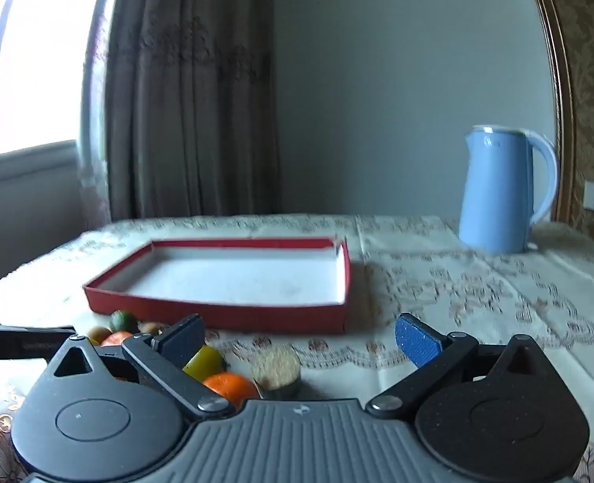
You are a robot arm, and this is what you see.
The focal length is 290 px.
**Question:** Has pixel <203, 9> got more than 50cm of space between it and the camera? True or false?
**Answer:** True

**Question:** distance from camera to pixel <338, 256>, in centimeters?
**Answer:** 43.5cm

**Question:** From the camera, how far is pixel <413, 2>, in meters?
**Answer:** 0.904m

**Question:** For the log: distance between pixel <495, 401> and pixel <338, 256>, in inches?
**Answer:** 15.3in

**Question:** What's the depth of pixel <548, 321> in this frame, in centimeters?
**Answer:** 24.2cm

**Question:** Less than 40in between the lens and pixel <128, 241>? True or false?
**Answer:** True

